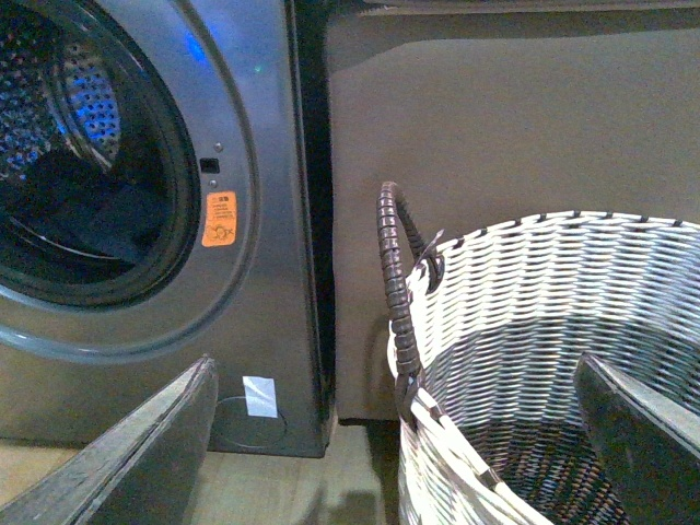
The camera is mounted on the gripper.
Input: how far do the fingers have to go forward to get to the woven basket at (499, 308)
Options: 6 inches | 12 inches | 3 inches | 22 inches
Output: 12 inches
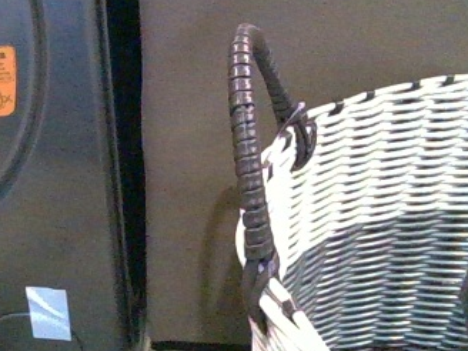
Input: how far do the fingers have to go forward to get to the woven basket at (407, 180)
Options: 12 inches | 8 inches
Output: 12 inches
